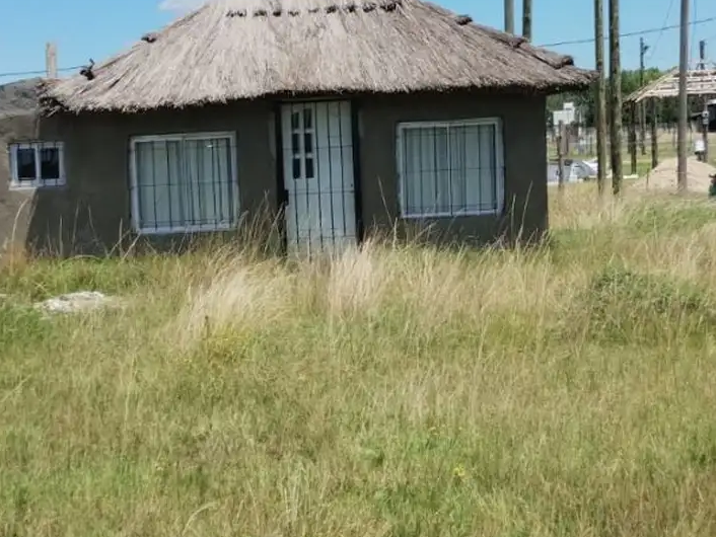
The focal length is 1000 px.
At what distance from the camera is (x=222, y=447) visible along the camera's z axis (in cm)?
507

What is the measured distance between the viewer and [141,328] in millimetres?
7871

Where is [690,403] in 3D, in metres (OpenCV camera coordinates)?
(1.85, 0.75, 5.57)

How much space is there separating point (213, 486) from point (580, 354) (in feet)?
10.6

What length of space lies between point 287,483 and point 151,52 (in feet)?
31.8

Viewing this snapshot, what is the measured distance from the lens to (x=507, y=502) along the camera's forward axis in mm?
4175

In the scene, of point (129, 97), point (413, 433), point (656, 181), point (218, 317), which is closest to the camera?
point (413, 433)

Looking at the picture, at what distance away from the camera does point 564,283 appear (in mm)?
8790

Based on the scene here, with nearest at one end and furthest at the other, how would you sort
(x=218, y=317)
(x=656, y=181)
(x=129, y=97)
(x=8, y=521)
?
(x=8, y=521) < (x=218, y=317) < (x=129, y=97) < (x=656, y=181)

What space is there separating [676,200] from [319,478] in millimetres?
15600

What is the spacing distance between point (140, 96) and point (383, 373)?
6.67 meters

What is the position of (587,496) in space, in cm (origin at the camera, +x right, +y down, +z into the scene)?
(97, 96, 423)

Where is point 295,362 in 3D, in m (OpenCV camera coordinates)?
(-0.42, 0.63, 6.69)

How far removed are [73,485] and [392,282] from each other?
4632 millimetres

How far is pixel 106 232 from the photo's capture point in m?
12.6

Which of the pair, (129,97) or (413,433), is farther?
(129,97)

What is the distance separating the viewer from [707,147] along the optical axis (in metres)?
35.9

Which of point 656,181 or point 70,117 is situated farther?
point 656,181

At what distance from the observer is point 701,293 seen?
8.01 m

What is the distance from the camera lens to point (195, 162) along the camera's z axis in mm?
12778

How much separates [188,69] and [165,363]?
21.6 ft

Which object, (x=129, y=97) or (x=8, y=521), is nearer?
(x=8, y=521)

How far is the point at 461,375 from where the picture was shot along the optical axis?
20.4ft
